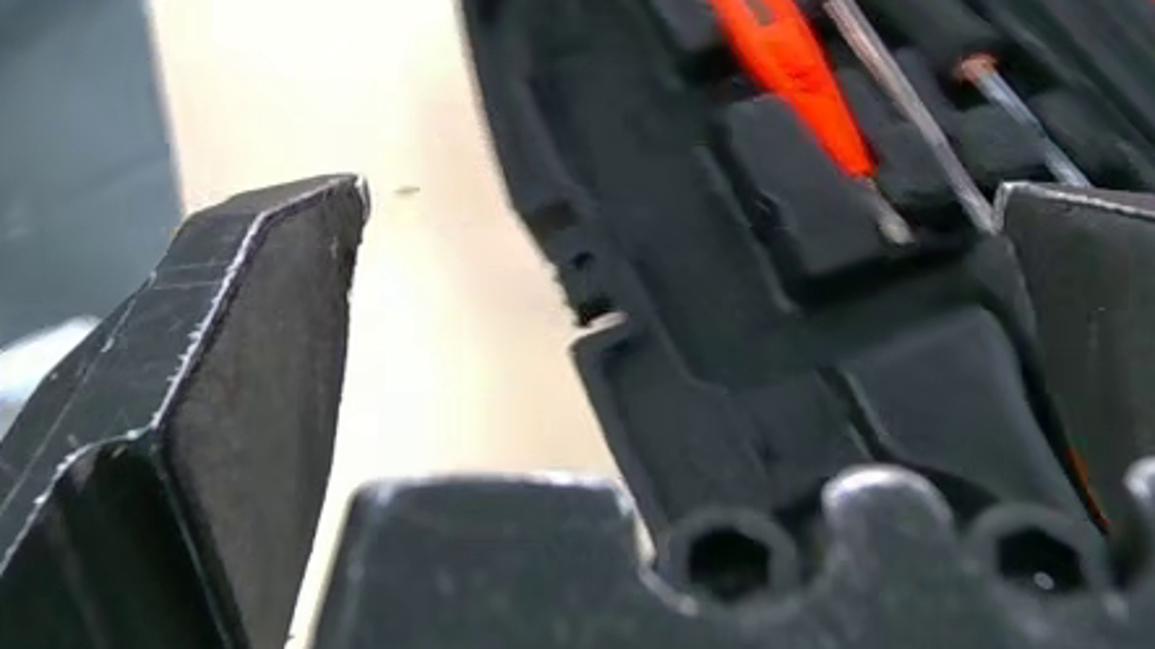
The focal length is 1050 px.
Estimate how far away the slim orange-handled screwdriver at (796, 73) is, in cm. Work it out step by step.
True size ≈ 1.7 cm
Edge pixels: (769, 90), (823, 57)
Size in the image = √((823 − 769)² + (90 − 57)²) = 63 px
Distance = focal length × true size / size in the image = 1050 × 1.7 / 63 = 28.3 cm
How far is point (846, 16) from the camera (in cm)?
26.9
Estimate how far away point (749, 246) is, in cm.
24.5
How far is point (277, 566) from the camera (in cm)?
7.3
